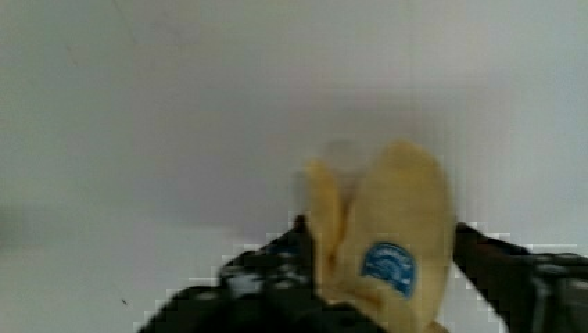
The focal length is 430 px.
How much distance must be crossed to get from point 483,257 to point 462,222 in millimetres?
22

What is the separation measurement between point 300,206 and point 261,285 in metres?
0.069

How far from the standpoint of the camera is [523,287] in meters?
0.128

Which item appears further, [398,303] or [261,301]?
[398,303]

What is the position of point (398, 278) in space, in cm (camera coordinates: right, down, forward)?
(3.5, 4.2, 15.4)

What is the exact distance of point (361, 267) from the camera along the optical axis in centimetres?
15.6

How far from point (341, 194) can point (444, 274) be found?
0.158 feet

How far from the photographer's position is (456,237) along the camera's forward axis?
0.163 meters

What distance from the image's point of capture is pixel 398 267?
15.4cm

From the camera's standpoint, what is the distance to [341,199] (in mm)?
170

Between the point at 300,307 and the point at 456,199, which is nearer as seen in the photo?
the point at 300,307

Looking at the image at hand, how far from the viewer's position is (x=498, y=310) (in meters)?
0.143

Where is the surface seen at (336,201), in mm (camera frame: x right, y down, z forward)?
(14, 16, 168)

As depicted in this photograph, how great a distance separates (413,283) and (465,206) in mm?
41

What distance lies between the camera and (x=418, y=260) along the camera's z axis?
15.6cm

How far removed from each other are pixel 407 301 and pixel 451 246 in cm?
2.8

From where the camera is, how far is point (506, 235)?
0.172 m

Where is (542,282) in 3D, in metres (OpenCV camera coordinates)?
(0.067, 0.033, 0.119)

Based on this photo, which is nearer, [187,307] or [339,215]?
[187,307]

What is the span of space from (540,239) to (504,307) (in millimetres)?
46

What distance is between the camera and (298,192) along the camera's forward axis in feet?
0.573
